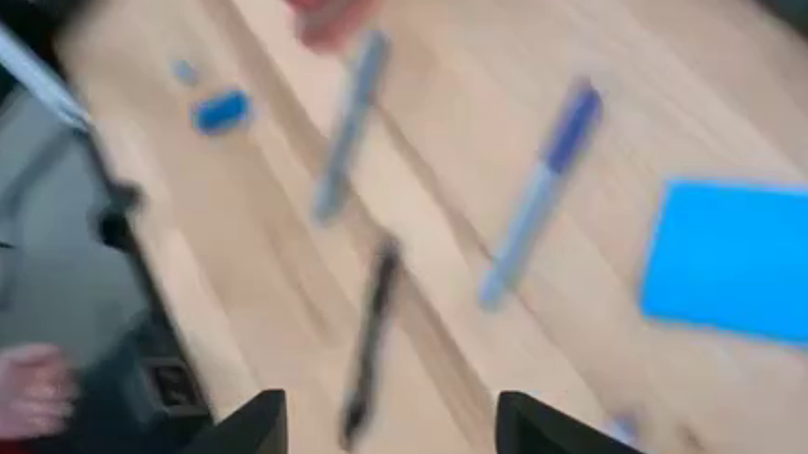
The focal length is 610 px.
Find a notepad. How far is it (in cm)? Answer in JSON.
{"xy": [745, 254], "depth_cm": 28.6}
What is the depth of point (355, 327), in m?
0.400
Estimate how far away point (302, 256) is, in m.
0.430
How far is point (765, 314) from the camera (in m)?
0.280
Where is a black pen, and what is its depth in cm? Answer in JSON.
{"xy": [368, 338], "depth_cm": 39.0}
